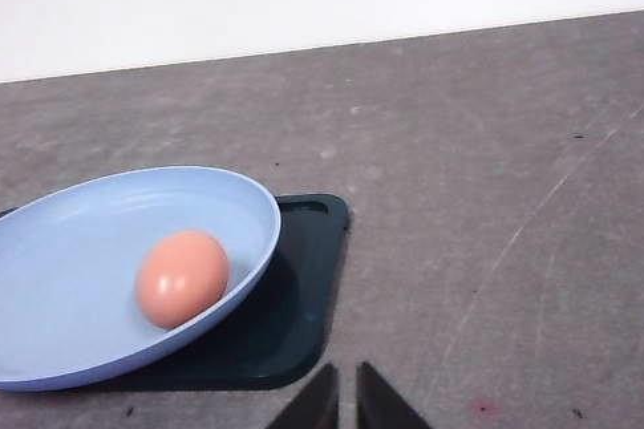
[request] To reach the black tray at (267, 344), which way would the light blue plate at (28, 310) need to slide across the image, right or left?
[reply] Right.
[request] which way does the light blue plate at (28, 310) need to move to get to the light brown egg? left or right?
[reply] Right.
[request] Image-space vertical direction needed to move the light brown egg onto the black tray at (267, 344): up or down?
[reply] Down.
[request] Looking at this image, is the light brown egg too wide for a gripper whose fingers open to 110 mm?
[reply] No.
